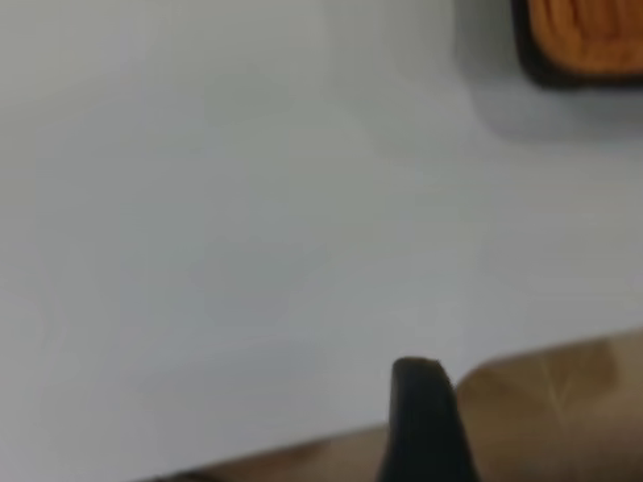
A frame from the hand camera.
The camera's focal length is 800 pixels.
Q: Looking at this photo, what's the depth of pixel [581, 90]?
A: 53.6 cm
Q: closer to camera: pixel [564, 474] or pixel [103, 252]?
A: Pixel [103, 252]
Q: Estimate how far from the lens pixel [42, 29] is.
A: 54.4 cm
